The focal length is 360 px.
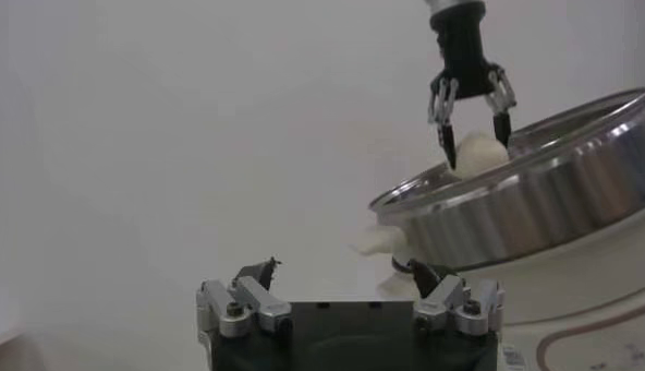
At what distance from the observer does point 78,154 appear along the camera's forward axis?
603 mm

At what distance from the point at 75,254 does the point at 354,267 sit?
1.592 feet

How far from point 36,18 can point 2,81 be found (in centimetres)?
11.8

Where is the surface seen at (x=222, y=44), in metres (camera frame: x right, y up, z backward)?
(-0.182, 0.257, -0.654)

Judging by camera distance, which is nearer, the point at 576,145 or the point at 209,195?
the point at 576,145

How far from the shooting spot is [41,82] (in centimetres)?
59.5

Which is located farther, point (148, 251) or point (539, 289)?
point (148, 251)

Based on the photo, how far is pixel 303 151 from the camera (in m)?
0.68

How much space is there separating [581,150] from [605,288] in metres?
0.11

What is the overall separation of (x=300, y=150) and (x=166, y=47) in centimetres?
29.7

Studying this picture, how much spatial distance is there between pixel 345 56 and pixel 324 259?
0.39m

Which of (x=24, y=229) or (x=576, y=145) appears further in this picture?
(x=24, y=229)

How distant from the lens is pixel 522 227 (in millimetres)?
271

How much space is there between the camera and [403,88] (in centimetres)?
71.6

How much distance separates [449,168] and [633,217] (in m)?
0.25

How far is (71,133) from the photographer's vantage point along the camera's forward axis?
602mm

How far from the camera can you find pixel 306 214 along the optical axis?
0.67 meters

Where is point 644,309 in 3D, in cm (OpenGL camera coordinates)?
(23.8, -9.1, -26.3)

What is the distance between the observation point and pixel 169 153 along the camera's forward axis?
0.63 m

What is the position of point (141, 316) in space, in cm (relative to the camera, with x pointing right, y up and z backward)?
(-31.2, -22.5, -61.3)

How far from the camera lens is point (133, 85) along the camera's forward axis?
2.041ft
